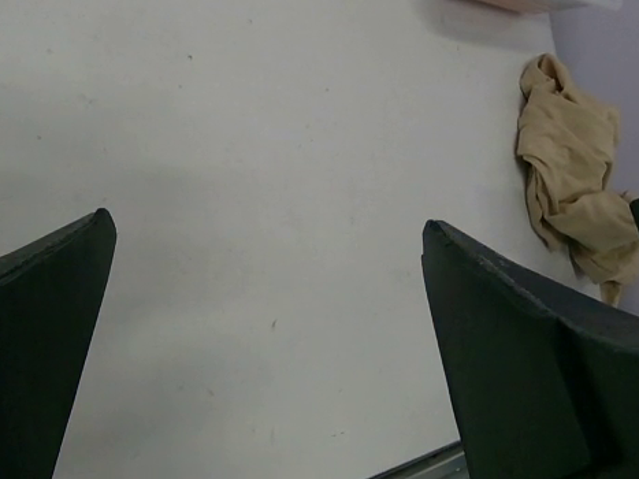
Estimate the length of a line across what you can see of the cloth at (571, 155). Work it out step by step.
Real span ≈ 27.5 cm
Edges: (555, 57), (593, 280)
Span in the image = sqrt((593 - 555)^2 + (280 - 57)^2) = 226 px
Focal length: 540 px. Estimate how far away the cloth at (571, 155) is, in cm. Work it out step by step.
Depth = focal length * real span / span in the image = 540 * 27.5 / 226 = 65.7 cm
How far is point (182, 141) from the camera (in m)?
0.33
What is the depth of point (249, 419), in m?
0.32
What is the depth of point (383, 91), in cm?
47.5
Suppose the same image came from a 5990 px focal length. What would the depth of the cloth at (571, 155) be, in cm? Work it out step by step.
Depth = focal length * real span / span in the image = 5990 * 27.5 / 226 = 728.9 cm
